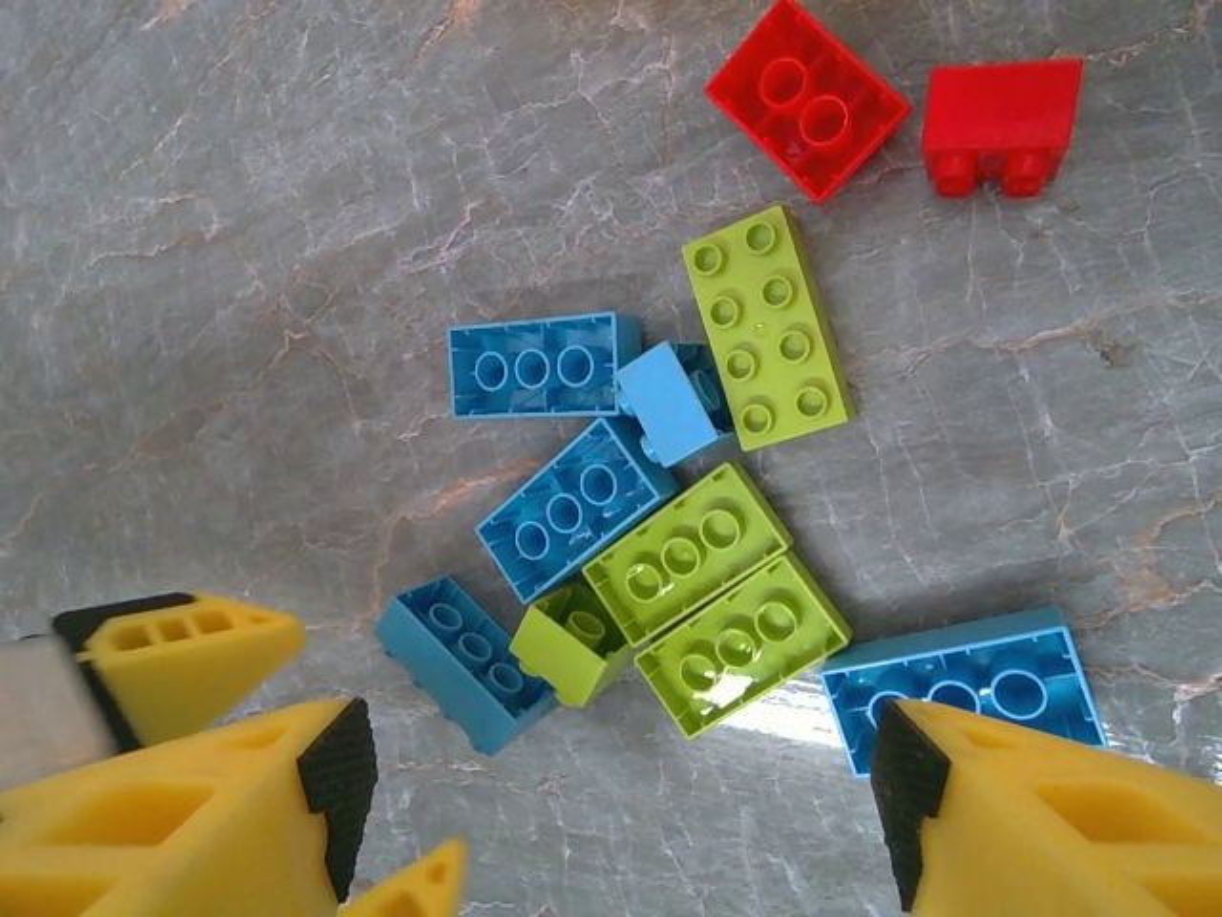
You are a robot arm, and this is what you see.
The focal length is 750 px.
Q1. With a barrier placed midway between the small blue lego at 434,629 and the lime brick at 760,310, which side of it in the image, right or left, would the arm reach to grab the lime brick at 760,310?
A1. right

Q2. Facing the camera, which way do I nudge the lime brick at 760,310 so it gets nearer the small blue lego at 434,629, my right or left?
A2. right

